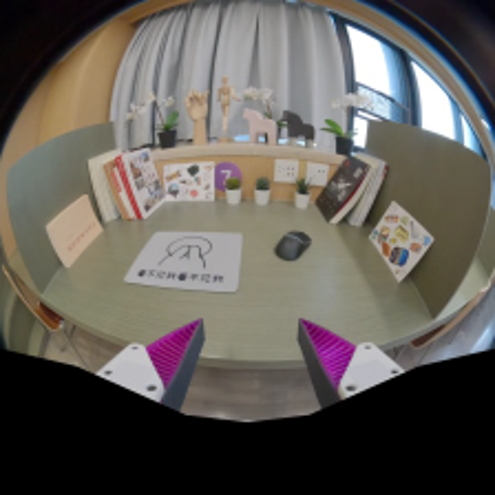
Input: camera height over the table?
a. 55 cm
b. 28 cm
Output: b
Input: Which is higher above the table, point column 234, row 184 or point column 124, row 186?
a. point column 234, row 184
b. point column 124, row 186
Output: b
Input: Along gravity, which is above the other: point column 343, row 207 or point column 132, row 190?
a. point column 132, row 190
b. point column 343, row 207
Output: a
